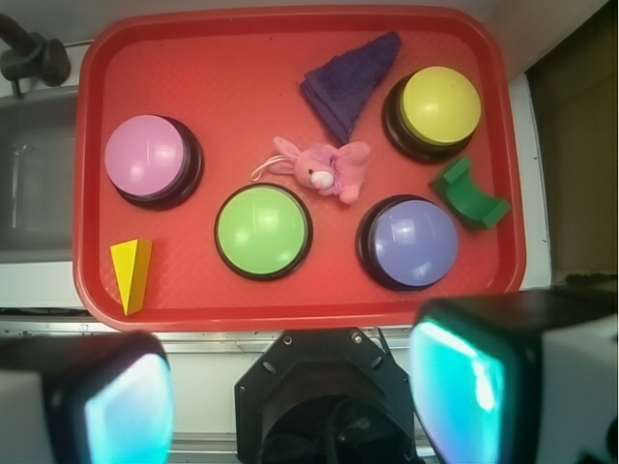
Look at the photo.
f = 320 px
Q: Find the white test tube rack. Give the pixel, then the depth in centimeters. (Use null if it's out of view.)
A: null
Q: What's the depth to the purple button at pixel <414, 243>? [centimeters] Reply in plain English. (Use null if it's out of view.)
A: It's roughly 26.9 centimetres from the lens.
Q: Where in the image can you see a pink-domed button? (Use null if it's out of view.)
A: <148, 158>
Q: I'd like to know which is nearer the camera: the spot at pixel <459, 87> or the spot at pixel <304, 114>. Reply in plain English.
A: The spot at pixel <459, 87> is nearer the lens.
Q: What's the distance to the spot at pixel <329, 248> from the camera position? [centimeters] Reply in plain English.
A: About 29.9 centimetres.
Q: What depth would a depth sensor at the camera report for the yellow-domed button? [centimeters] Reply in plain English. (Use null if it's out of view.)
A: Depth: 26.5 centimetres.
